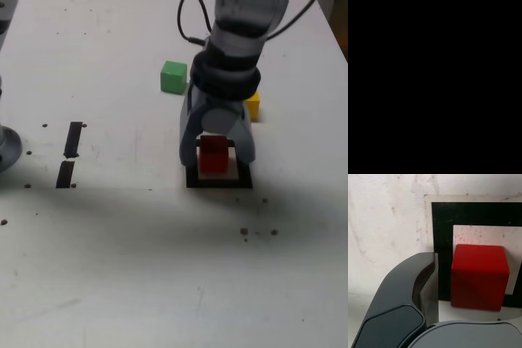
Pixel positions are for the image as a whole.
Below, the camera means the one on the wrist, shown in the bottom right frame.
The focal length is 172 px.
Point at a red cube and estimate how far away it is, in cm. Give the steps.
Pixel: (480, 277)
Opposite edges: (451, 275), (507, 279)
Size in pixels = √((507 - 451)² + (279 - 275)²) = 56 px
Real size ≈ 4.0 cm
Distance from the camera = focal length · real size / size in pixels = 172 · 4.0 / 56 = 12.3 cm
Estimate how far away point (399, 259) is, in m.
0.176
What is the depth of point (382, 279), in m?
0.197
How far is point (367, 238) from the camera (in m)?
0.169
